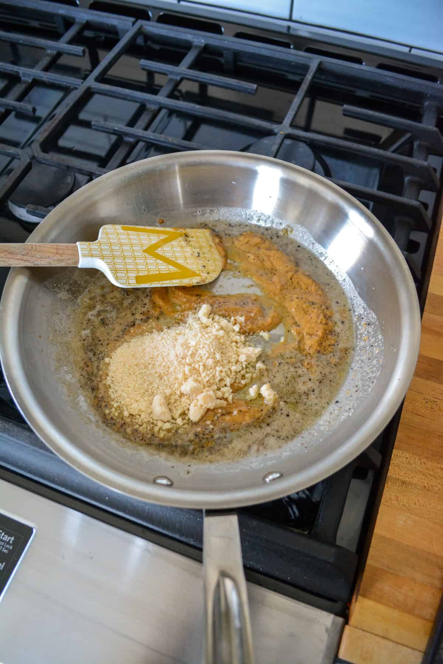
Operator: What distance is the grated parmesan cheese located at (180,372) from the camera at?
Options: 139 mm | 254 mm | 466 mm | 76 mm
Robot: 466 mm
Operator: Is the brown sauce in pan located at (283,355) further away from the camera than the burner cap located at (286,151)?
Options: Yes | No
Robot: No
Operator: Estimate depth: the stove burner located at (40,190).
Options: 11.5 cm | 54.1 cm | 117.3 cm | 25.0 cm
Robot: 54.1 cm
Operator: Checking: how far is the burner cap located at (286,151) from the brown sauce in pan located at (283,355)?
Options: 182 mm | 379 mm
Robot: 182 mm
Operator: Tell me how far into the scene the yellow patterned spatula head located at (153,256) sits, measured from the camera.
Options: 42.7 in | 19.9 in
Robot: 19.9 in
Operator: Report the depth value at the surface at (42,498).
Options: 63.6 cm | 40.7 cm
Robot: 40.7 cm
